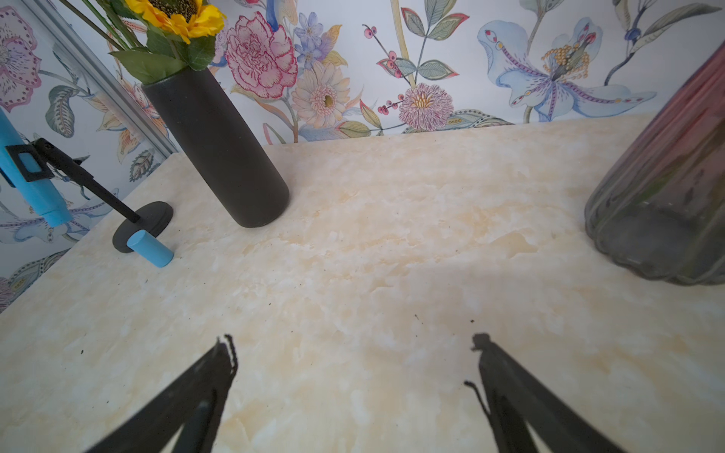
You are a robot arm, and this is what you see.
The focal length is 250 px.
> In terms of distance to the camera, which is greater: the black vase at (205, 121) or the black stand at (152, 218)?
The black stand.
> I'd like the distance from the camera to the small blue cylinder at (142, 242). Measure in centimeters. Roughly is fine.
Approx. 38 centimeters.
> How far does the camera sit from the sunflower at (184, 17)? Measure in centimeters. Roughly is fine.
Approx. 23 centimeters.
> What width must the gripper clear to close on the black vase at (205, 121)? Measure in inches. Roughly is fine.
Approx. 3 inches.
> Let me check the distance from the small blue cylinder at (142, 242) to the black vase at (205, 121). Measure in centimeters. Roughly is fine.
Approx. 22 centimeters.
